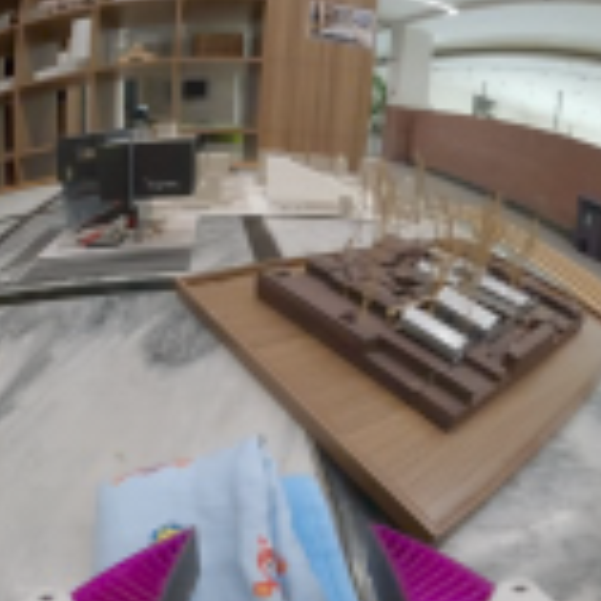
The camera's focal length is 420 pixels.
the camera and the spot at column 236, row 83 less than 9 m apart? yep
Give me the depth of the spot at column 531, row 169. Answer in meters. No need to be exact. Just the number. 4.3
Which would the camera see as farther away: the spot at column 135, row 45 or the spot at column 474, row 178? spot at column 474, row 178
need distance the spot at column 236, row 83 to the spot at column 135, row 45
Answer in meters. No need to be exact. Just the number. 3.4
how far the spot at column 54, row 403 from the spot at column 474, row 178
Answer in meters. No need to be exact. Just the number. 6.0
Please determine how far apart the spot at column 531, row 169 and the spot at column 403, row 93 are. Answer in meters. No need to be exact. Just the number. 2.9
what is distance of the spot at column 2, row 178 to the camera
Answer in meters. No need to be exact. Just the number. 2.8
